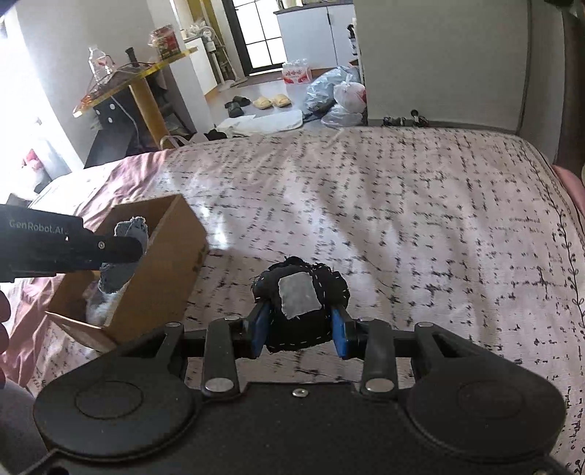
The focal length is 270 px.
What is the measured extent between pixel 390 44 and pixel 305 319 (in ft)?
4.535

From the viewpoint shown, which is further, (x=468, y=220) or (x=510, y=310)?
(x=468, y=220)

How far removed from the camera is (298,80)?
7.076 feet

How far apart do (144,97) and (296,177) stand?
0.840 metres

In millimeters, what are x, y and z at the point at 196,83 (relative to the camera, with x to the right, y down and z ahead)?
(-718, -1085, 1550)

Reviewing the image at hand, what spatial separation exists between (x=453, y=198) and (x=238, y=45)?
321.3 centimetres

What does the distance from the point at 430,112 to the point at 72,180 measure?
173.4 centimetres

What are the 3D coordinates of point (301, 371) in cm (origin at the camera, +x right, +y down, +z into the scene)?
(0.1, 11.9, 22.9)

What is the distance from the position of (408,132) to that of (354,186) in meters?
0.196

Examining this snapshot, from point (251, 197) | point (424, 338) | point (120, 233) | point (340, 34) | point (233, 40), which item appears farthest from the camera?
point (233, 40)

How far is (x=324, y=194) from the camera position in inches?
15.59

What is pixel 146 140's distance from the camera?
123.4 cm

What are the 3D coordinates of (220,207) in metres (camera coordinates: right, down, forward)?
(-0.130, -0.055, 0.427)

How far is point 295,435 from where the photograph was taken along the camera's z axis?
0.139 ft

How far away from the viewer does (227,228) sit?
0.386 meters

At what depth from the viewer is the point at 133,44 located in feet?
3.453

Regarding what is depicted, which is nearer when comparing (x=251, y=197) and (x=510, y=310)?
(x=510, y=310)

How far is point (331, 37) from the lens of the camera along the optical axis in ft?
6.282

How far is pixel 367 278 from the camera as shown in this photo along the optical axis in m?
0.283

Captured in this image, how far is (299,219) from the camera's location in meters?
0.380

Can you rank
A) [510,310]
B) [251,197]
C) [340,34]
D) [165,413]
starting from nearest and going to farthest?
1. [165,413]
2. [510,310]
3. [251,197]
4. [340,34]

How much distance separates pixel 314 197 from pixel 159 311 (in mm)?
257
